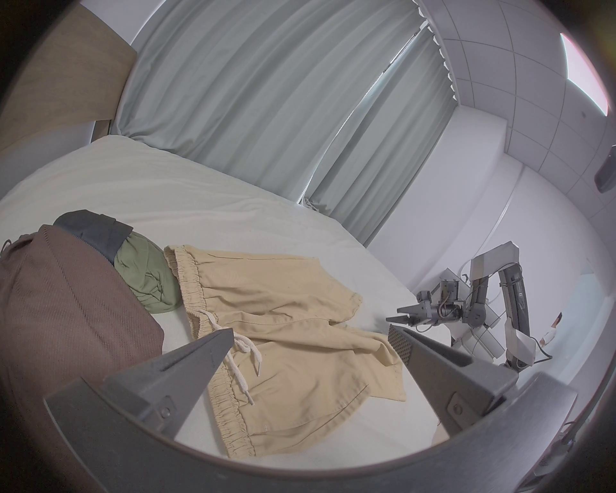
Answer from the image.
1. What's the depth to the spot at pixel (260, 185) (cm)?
117.9 cm
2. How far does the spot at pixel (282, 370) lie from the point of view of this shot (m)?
0.216 m
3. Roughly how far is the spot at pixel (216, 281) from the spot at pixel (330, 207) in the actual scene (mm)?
1512 mm
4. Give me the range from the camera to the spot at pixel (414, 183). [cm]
191.7 cm
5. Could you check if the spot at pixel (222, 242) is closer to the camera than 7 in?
no
